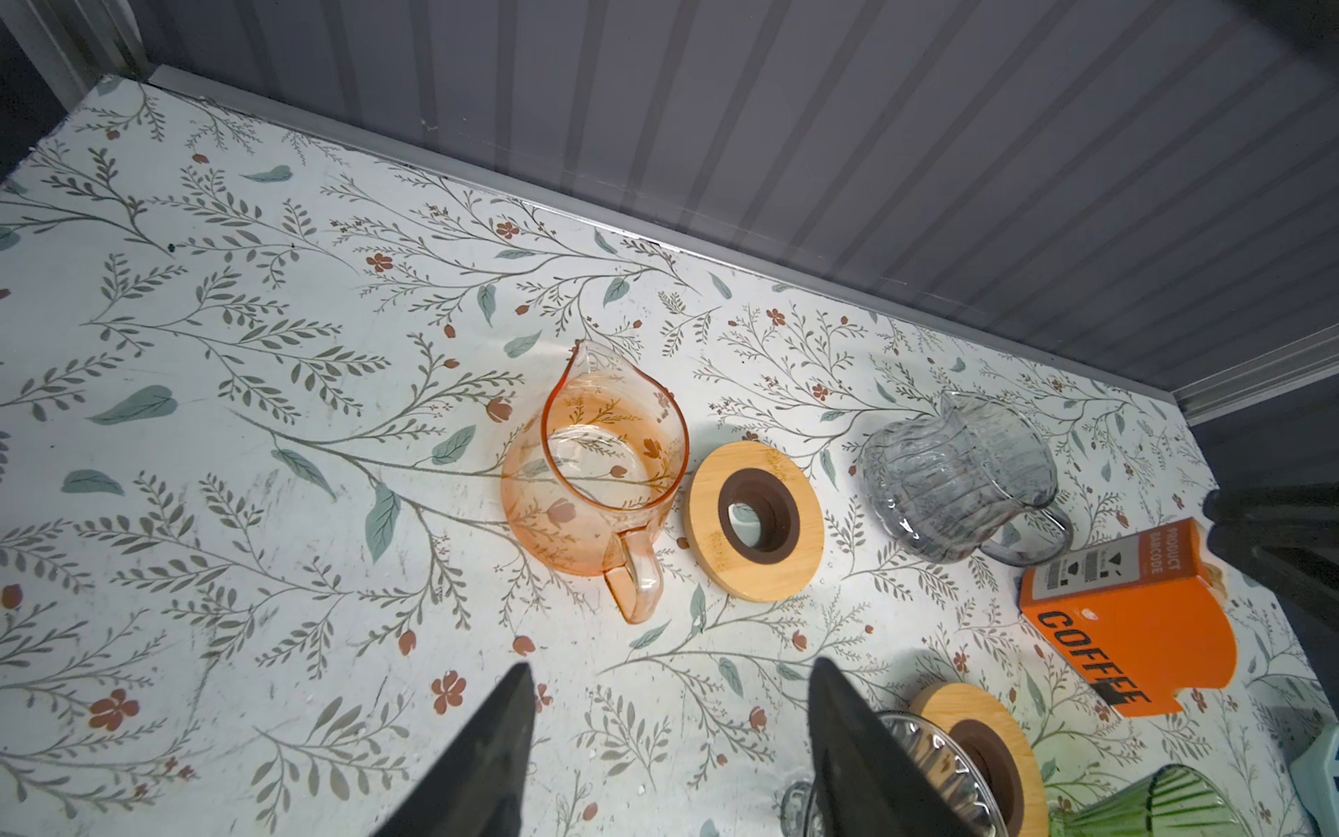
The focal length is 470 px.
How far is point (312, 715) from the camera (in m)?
0.216
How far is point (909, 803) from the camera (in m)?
0.062
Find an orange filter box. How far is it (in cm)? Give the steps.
Pixel: (1123, 605)
Edge pixels: (1102, 543), (1157, 715)
Apparent span = sqrt((1157 - 1102)^2 + (715 - 543)^2) = 181 px
True span: about 12.7 cm
Distance from the camera = focal length * true span / apparent span = 470 * 12.7 / 181 = 33.0 cm
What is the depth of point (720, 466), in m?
0.313
